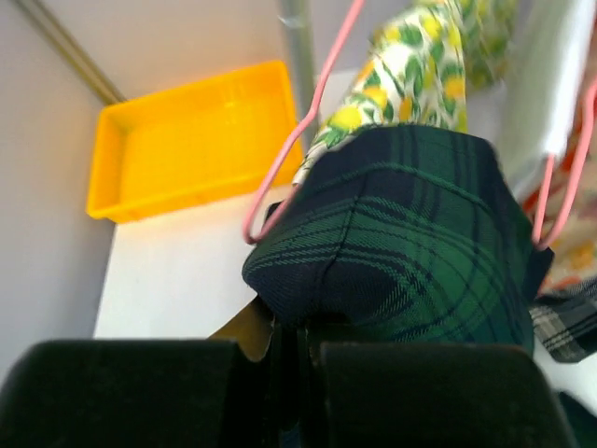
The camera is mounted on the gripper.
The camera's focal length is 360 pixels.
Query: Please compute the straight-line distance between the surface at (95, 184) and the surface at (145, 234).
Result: 122 mm
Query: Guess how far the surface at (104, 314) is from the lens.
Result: 592 mm
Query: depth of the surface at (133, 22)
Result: 603 mm
